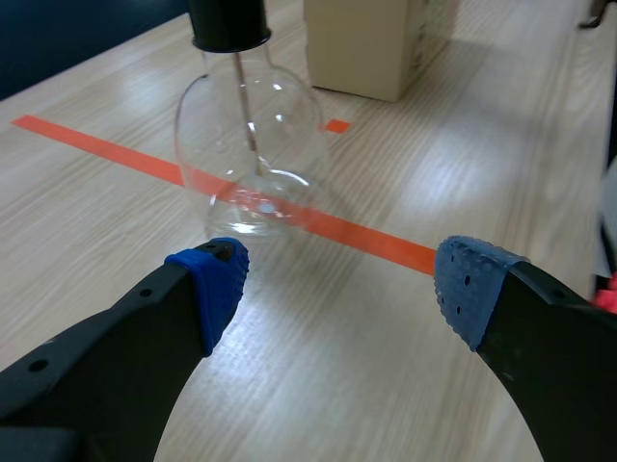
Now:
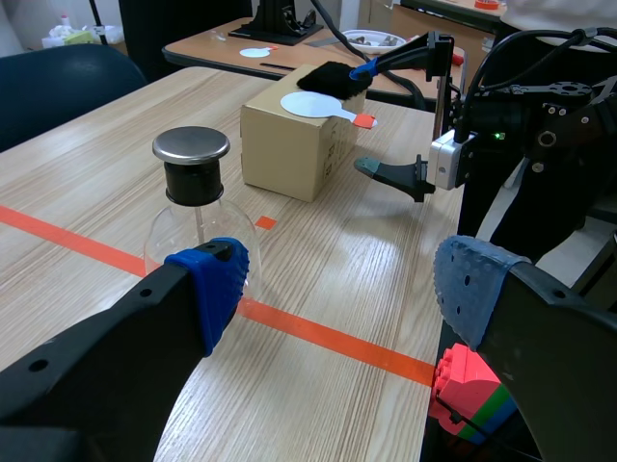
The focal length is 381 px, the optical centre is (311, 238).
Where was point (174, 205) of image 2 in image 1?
[203, 54]
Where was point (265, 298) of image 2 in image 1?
[335, 210]
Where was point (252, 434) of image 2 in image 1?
[313, 378]
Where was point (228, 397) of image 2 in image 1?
[283, 327]
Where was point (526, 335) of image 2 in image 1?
on the gripper
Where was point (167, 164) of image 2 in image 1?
out of view
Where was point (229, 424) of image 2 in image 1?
[283, 363]
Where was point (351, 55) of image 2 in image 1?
out of view
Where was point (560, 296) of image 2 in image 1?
on the gripper
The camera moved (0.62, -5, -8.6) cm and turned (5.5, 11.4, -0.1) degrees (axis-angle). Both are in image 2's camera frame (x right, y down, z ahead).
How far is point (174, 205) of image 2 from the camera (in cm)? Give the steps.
Match in image 1: (203, 54)
Lens distortion: small
Without the rotation = (203, 54) rotated by (-5.5, -11.4, 0.1) degrees = (122, 85)
Parallax in y = 85 - 205 = -120 px
Pixels from centre = 85 - 238 = -153 px
Depth = (focal length × move down - pixels from centre × move ahead) / parallax = (381 × (-5) - (-153) × (-8.6)) / (-120) = (-1905 - 1315.8) / (-120) = -3220.8 / (-120) = 26.8 cm
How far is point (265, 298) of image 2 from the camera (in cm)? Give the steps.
Match in image 1: (335, 210)
Lens distortion: small
Without the rotation = (335, 210) rotated by (-5.5, -11.4, 0.1) degrees = (259, 247)
Parallax in y = 247 - 298 = -51 px
Pixels from centre = 247 - 238 = 9 px
Depth = (focal length × move down - pixels from centre × move ahead) / parallax = (381 × (-5) - 9 × (-8.6)) / (-51) = (-1905 - (-77.4)) / (-51) = -1827.6 / (-51) = 35.8 cm
